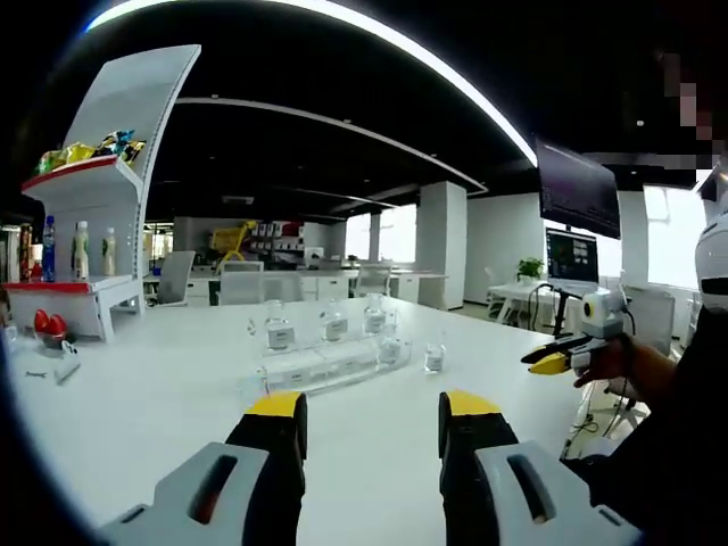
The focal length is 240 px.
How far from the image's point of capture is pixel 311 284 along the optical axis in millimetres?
2576

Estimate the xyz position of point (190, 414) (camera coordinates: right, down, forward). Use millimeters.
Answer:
(-277, 211, 242)

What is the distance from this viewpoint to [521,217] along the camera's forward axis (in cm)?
414.6

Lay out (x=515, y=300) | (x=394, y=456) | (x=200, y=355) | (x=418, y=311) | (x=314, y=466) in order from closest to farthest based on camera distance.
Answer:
1. (x=314, y=466)
2. (x=394, y=456)
3. (x=200, y=355)
4. (x=418, y=311)
5. (x=515, y=300)

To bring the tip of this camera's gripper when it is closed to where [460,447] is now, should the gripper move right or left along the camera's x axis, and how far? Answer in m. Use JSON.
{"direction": "right", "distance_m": 0.028}

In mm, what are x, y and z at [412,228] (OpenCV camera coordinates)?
(903, -1080, 5228)

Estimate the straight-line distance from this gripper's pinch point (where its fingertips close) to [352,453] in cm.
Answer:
20.8

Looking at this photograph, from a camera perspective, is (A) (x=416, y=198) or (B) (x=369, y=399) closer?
(B) (x=369, y=399)

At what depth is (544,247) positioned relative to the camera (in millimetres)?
3778

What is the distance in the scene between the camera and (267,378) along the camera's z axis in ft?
1.124

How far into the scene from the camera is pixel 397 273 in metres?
3.465

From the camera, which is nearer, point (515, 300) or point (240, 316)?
point (240, 316)

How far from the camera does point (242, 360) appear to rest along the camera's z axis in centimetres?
47.2

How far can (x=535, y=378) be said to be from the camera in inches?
16.04

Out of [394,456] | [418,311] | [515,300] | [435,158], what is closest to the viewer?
[394,456]

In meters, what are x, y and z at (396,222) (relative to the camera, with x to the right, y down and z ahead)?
(0.573, -1.258, 5.465)

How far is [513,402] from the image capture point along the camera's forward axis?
13.18 inches

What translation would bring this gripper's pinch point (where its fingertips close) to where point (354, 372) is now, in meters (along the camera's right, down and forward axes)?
(-0.031, 0.137, 0.320)

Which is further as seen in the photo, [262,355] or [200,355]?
[200,355]

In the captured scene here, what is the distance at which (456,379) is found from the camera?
44.6 centimetres

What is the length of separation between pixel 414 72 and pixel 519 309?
268.0 centimetres

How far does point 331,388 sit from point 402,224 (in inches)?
206.07

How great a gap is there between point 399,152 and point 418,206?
1662mm

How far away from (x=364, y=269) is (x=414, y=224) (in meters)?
2.688

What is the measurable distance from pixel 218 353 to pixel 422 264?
4484 millimetres

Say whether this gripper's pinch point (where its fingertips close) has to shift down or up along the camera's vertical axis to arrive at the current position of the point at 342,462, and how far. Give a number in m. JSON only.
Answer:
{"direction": "down", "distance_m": 0.172}

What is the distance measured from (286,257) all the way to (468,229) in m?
4.359
